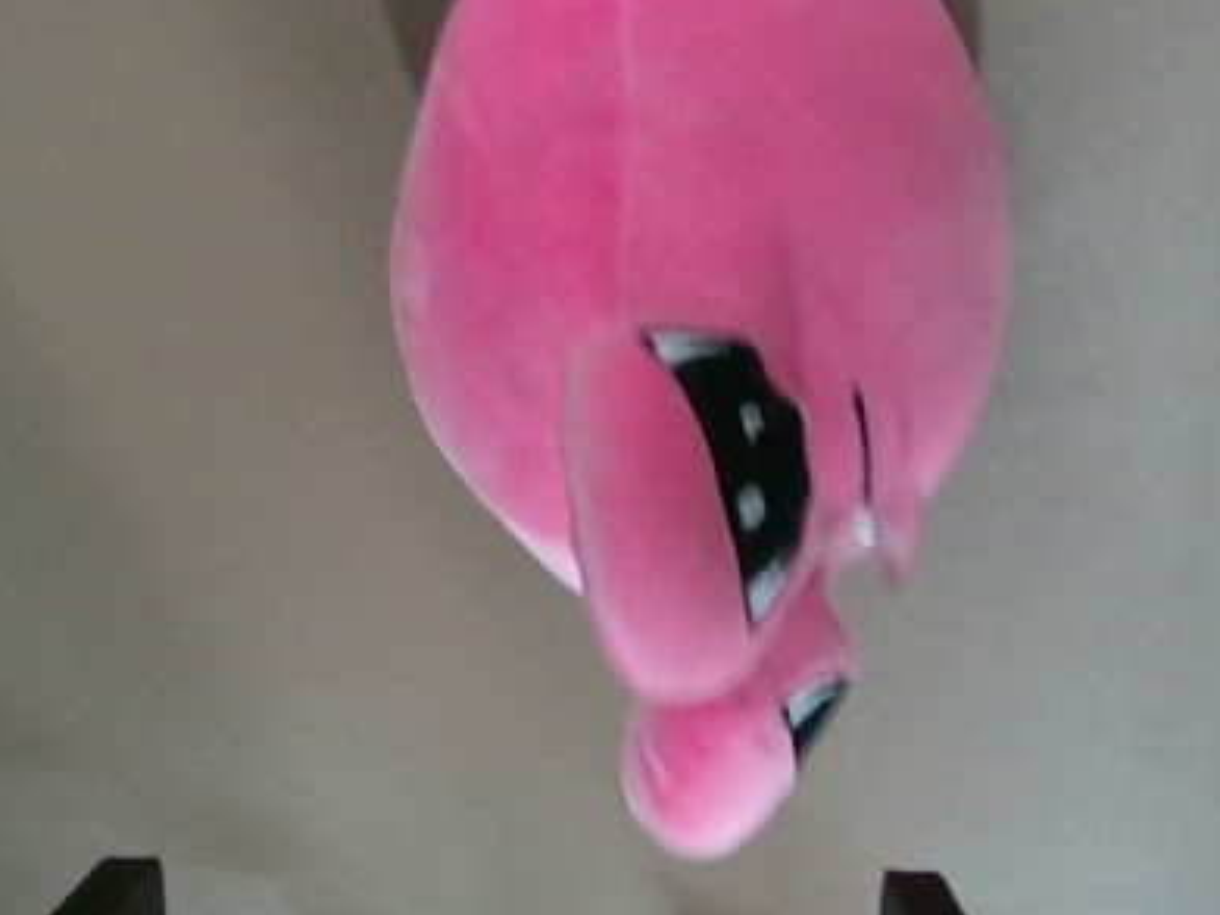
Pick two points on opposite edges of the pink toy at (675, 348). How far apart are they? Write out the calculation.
True size ≈ 13.7 cm
Edge pixels: (453, 467), (1004, 173)
Size in pixels = √((1004 − 453)² + (467 − 173)²) = 625 px
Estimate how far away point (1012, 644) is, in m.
0.439
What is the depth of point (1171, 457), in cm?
36.7
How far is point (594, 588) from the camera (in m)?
0.197
